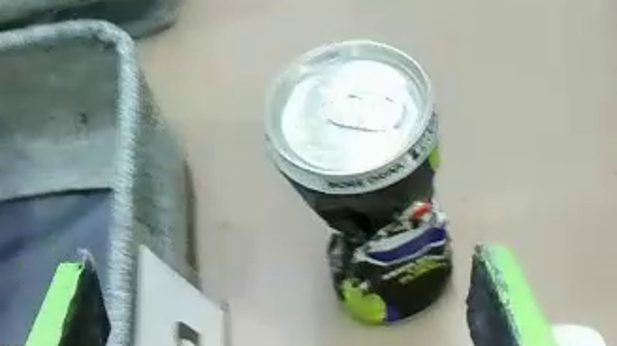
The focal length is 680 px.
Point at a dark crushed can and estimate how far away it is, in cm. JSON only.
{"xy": [350, 115], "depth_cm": 21.3}
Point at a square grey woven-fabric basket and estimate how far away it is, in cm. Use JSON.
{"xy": [59, 102], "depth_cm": 35.4}
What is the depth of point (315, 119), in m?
0.21
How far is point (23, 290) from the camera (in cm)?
31.7
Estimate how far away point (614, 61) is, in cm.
37.4
